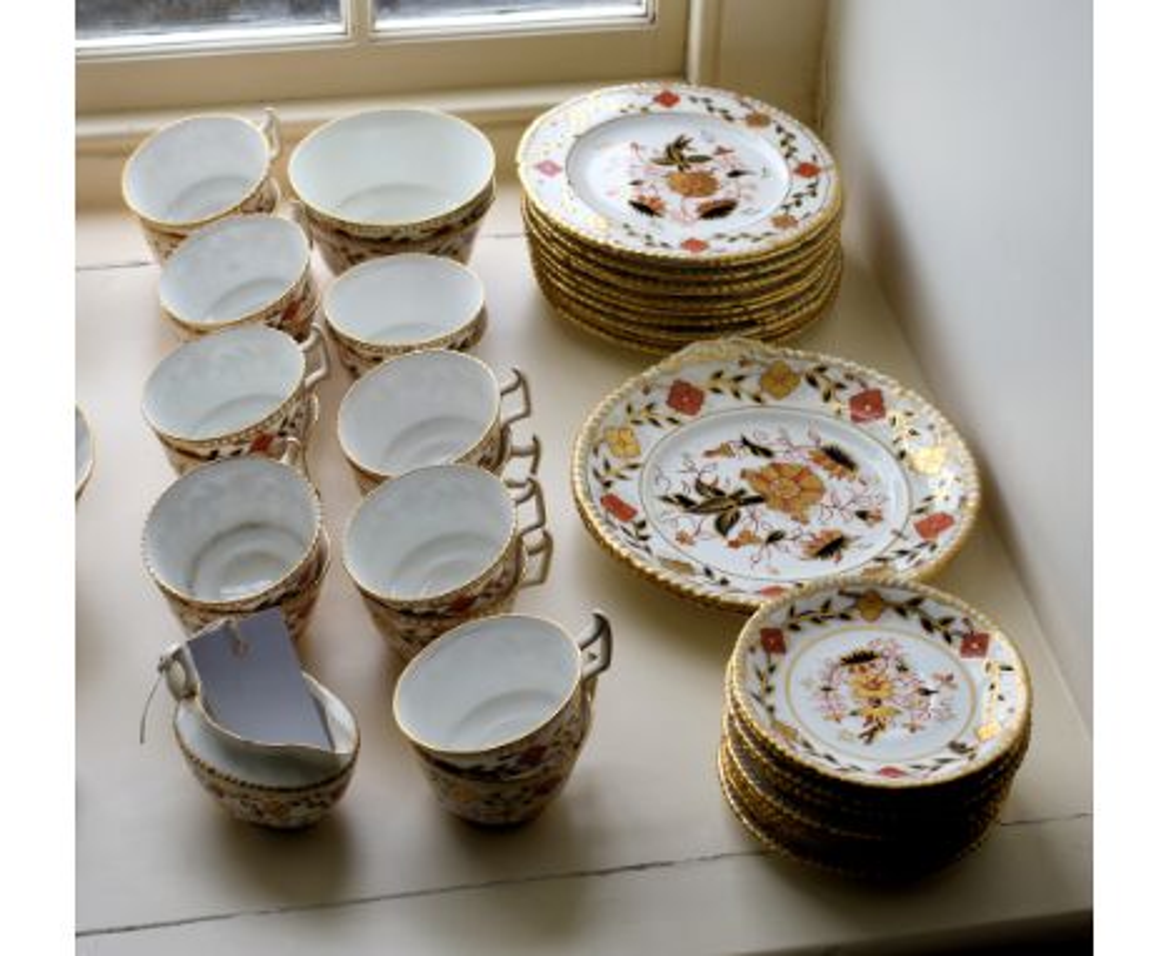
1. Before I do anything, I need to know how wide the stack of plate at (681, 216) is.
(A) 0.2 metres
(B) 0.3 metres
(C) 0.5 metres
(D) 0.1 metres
(A)
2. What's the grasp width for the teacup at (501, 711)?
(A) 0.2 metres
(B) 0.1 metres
(B)
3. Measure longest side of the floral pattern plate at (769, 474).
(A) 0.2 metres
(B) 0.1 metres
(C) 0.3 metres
(A)
